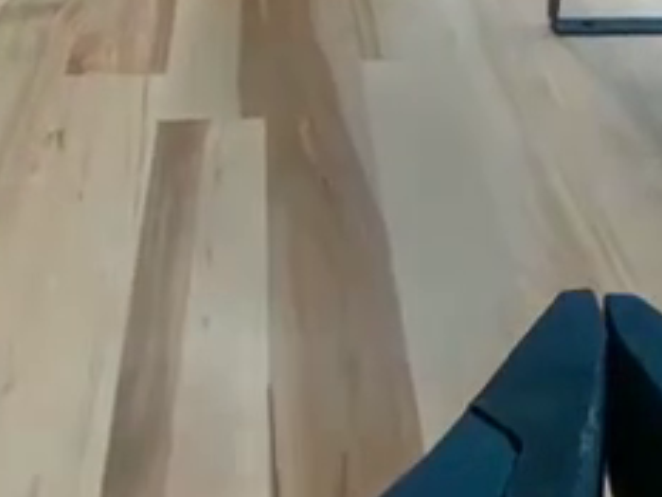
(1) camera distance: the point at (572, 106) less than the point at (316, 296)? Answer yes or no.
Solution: No
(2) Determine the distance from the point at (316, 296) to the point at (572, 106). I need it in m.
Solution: Somewhere around 0.170 m.
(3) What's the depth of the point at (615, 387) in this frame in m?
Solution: About 0.085 m.
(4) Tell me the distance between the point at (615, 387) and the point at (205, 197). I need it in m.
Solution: Best guess: 0.297 m.
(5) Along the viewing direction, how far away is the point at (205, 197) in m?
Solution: The depth is 0.371 m.
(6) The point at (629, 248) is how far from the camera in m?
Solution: Maybe 0.343 m.
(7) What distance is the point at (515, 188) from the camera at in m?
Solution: Its depth is about 0.373 m.
